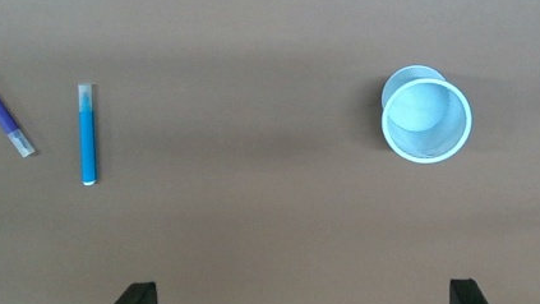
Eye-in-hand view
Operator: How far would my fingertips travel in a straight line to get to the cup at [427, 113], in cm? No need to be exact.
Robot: The gap is 44 centimeters.
